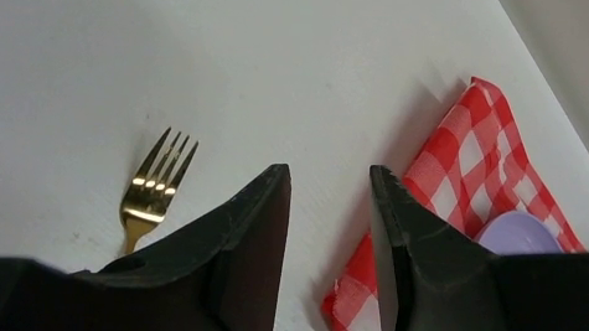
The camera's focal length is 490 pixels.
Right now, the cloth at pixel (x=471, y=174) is 0.29 m from the gripper tips.
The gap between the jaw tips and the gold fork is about 0.15 m.
